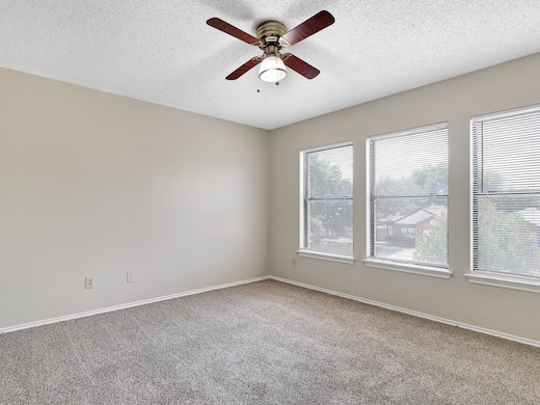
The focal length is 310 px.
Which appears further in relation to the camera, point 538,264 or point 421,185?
point 421,185

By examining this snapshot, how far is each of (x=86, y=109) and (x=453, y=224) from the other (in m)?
4.15

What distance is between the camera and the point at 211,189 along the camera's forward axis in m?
4.54

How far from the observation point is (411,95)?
3.57 meters

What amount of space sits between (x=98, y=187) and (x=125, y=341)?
5.69ft

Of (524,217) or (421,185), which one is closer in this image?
(524,217)

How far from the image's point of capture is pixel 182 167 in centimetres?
422

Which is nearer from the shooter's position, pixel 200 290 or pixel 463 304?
pixel 463 304

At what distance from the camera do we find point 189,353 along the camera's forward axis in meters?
2.52

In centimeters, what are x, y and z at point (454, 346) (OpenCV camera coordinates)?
(159, 125, 269)

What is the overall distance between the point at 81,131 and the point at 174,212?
1445mm

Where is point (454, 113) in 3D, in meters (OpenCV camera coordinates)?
(1.90, -0.92, 3.24)

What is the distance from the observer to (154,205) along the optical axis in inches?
154

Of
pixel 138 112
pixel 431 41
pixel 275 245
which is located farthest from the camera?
pixel 275 245

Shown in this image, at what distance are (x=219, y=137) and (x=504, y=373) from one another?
161 inches

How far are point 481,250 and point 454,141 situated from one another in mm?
1128

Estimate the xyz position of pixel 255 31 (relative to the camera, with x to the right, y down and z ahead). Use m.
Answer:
(-0.11, -1.32, 2.39)

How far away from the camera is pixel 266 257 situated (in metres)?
5.27

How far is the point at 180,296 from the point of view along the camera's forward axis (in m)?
4.09

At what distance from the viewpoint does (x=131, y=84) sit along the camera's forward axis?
11.0 ft

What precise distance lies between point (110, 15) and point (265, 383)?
2.80 m

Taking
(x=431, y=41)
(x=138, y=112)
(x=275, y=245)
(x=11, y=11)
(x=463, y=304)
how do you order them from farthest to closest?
1. (x=275, y=245)
2. (x=138, y=112)
3. (x=463, y=304)
4. (x=431, y=41)
5. (x=11, y=11)

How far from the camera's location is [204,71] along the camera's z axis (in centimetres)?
304
